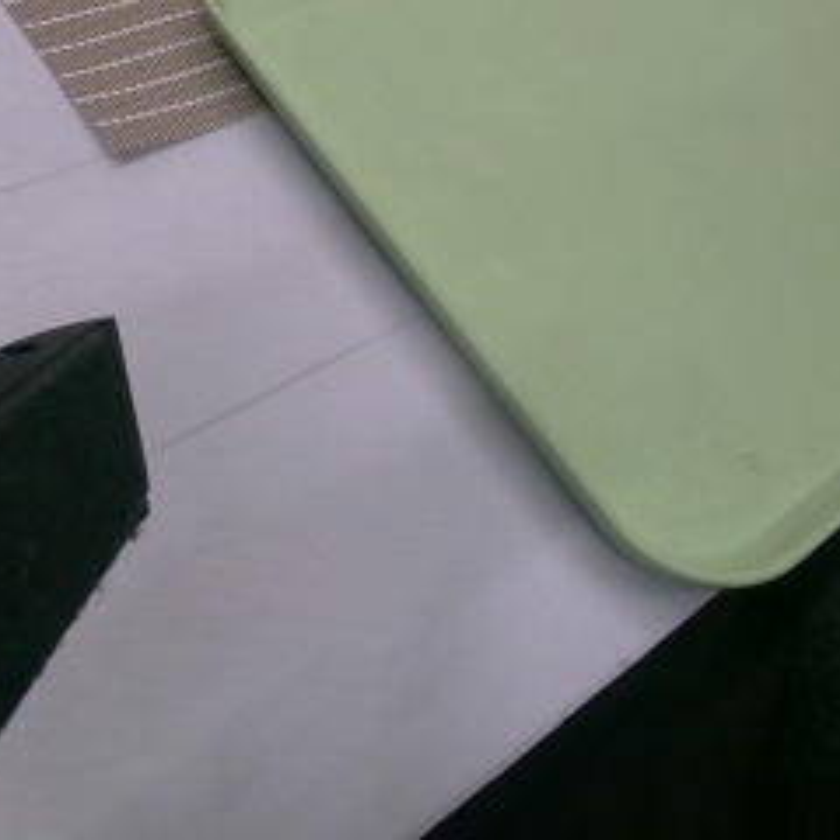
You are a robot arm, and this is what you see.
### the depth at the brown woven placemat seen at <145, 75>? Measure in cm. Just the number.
24

